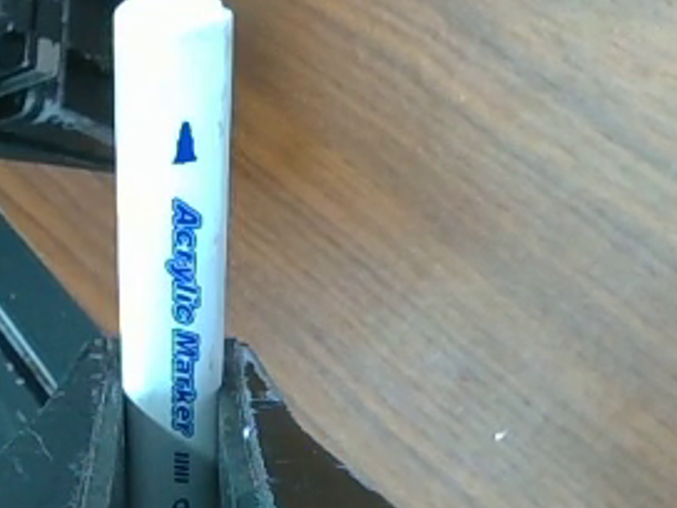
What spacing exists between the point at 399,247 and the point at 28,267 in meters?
0.160

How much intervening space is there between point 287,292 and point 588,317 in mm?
93

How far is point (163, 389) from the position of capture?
116mm

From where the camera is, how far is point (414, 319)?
0.953ft

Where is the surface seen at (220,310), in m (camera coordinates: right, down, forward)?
(-0.014, 0.007, 0.118)

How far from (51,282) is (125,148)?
27.7 cm

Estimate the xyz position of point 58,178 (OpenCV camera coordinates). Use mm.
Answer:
(-110, -30, 374)

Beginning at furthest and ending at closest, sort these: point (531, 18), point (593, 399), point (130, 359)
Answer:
point (531, 18) → point (593, 399) → point (130, 359)

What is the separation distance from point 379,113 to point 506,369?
0.289 feet

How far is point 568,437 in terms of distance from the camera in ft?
0.865

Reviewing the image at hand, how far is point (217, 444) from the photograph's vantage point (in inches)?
4.57

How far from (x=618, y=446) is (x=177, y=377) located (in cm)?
16.9

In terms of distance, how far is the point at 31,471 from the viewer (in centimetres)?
9.0

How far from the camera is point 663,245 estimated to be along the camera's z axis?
26.1 centimetres

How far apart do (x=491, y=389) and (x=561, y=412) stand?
0.064 feet

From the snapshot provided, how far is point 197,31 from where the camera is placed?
0.099m

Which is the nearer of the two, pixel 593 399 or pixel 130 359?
pixel 130 359

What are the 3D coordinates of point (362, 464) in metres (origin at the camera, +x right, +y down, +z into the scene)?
(0.006, 0.061, 0.290)

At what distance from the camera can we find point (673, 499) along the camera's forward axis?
24.9 centimetres

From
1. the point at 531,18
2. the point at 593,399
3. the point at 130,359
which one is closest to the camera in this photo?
the point at 130,359

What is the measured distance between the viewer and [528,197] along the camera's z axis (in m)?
0.280
